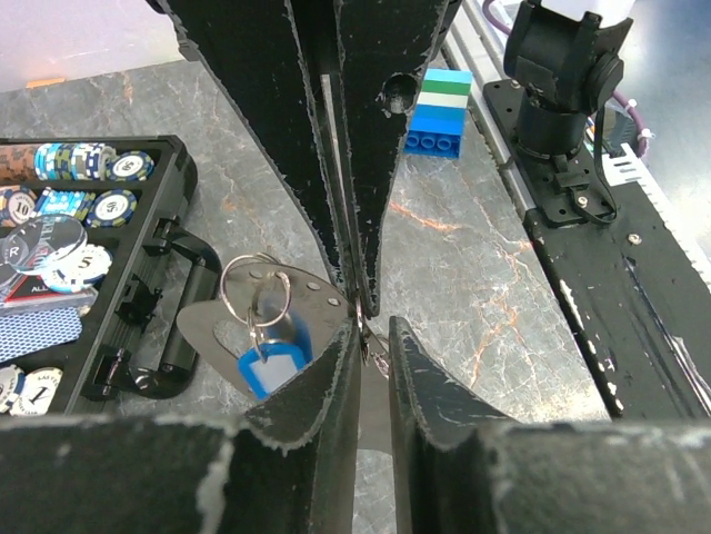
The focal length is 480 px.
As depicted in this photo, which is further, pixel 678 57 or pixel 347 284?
pixel 678 57

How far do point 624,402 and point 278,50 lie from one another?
354 mm

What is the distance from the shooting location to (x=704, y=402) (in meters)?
0.329

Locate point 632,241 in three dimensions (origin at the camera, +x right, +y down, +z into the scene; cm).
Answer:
(23.9, -2.2, 40.0)

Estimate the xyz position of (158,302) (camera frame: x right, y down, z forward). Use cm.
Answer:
(-16.9, 3.0, 42.2)

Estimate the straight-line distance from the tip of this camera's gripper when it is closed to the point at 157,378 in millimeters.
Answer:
262

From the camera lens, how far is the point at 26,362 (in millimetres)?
347

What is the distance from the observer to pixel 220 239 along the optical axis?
0.453m

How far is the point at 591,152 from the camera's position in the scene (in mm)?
458

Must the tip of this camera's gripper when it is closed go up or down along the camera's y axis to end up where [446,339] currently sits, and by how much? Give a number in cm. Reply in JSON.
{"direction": "down", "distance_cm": 3.9}

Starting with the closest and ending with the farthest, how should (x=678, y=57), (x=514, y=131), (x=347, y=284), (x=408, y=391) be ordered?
(x=408, y=391) < (x=347, y=284) < (x=514, y=131) < (x=678, y=57)

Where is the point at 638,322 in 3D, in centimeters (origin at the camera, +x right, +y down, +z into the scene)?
(22.4, 4.3, 36.7)

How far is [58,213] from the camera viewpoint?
0.402m

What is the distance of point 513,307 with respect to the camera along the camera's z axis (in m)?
0.387

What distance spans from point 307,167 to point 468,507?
0.296ft

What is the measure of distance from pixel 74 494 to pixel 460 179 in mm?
461

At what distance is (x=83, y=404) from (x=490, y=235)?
0.340m

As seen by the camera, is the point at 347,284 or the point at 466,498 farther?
the point at 347,284

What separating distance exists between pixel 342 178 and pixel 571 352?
12.24 inches

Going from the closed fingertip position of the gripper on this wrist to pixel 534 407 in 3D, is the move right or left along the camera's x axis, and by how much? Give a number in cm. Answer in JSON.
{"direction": "right", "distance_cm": 12.5}

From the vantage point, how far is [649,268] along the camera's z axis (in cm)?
38.9

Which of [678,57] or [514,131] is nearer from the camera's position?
[514,131]

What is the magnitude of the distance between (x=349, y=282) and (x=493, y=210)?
33.1cm

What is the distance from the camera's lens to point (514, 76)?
0.391m

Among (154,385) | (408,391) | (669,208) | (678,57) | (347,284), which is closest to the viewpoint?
(408,391)

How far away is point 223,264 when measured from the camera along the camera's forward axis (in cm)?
43.8

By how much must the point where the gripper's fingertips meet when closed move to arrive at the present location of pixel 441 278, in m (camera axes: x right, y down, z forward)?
(0.068, -0.009, 0.259)
